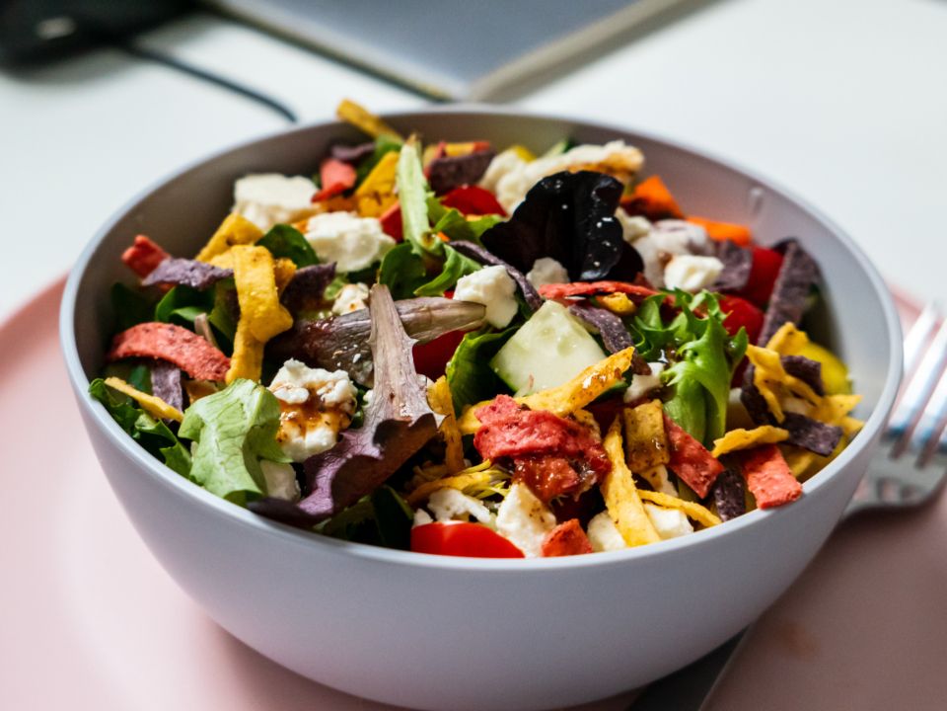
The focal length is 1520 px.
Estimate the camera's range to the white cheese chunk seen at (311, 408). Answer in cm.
around 30.4 cm
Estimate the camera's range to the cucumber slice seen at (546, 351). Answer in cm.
around 31.8 cm
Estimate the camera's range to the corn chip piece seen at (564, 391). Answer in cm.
around 30.3 cm
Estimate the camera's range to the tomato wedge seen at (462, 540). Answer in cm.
around 28.5 cm
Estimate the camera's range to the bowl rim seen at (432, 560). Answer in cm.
around 26.5 cm
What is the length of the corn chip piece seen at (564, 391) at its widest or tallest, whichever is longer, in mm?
around 36 mm
